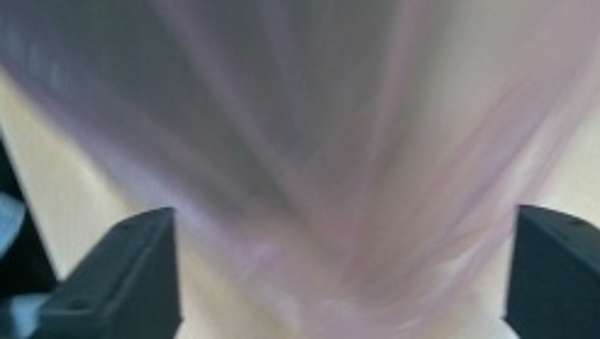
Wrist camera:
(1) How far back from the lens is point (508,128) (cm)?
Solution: 22.3cm.
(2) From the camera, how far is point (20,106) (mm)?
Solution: 247mm.
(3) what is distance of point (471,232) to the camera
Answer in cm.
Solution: 18.9cm.
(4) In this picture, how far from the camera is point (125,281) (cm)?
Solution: 7.3cm.
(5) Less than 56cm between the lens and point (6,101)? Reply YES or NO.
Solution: YES.
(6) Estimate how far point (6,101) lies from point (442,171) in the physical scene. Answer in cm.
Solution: 20.1cm.
